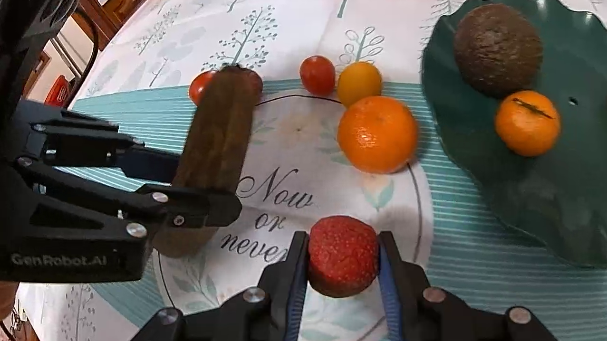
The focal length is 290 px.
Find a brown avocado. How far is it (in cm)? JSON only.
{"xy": [496, 48], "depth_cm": 13.9}
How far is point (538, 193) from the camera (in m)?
0.139
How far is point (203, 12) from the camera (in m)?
0.351
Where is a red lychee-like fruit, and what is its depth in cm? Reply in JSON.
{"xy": [342, 262], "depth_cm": 9.8}
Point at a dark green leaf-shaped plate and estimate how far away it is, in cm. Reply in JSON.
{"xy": [579, 217], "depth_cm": 12.5}
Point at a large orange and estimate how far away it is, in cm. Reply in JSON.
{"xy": [377, 133], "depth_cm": 15.1}
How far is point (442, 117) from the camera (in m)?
0.159
